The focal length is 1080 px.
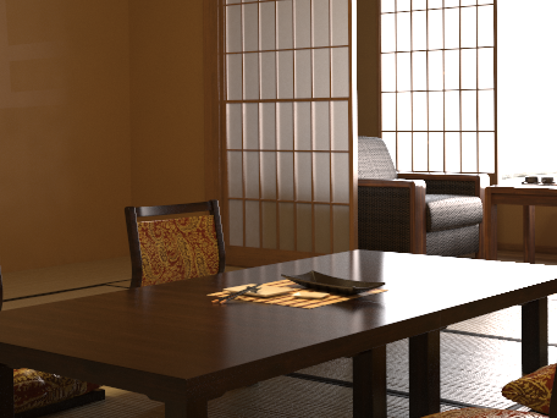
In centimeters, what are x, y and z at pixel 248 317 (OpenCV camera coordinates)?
(-8, 29, 294)

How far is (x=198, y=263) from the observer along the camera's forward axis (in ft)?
15.1

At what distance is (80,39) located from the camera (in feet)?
22.2

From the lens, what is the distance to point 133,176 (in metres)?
7.15

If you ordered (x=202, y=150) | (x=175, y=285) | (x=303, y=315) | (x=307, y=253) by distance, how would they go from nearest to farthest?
1. (x=303, y=315)
2. (x=175, y=285)
3. (x=307, y=253)
4. (x=202, y=150)

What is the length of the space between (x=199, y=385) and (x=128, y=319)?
0.69 m

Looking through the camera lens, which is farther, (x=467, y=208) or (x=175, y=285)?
(x=467, y=208)

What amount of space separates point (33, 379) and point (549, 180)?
12.3 ft

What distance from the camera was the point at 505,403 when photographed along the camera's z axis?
3384 mm

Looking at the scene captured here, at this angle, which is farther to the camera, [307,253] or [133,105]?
[133,105]

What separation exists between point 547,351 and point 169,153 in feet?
11.9

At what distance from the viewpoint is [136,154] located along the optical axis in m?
7.12

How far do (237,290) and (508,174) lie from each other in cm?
683

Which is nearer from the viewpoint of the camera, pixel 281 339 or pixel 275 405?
pixel 281 339

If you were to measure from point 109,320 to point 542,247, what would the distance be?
187 inches

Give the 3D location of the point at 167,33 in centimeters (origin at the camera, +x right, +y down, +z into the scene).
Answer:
(-70, -112, 685)

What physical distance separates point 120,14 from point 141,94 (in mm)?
544

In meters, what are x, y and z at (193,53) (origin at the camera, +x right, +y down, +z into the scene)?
(-0.53, -0.97, 6.72)

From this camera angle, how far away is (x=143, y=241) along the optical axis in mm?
4379

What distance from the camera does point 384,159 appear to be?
7.04m

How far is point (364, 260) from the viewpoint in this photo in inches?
160

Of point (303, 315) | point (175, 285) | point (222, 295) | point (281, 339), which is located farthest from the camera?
point (175, 285)

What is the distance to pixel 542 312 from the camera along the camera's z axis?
3739 mm
